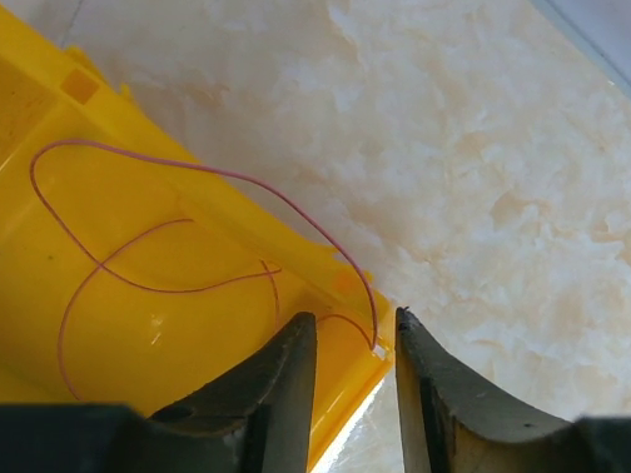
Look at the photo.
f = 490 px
Do you think the surface at (446, 157) or the surface at (31, 303) is closer to the camera? Reply in plain English.
The surface at (31, 303) is closer.
Distance from camera to the surface at (124, 26) minus distance to the surface at (139, 114): what is it? Reply in plain English.
7.0cm.
Determine whether the surface at (436, 158) is located at a distance greater than 50cm from the camera. Yes or no?
No.
camera to the surface at (108, 272) distance pls
Reply in plain English.
Approximately 20.6cm.
What is the distance between the camera and the surface at (241, 160)? Reply in plain English.
21.7cm, roughly.
